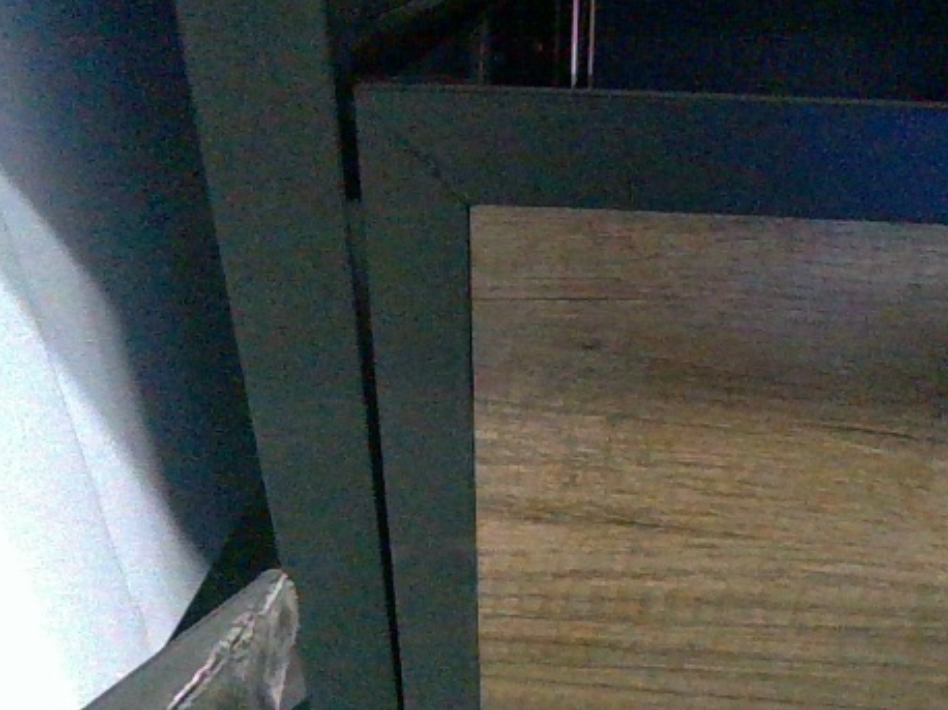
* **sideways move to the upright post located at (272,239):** Left 8.0 centimetres.
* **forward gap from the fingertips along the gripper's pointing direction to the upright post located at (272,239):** 13.1 centimetres.
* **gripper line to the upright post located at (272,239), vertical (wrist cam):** Up 0.7 centimetres.
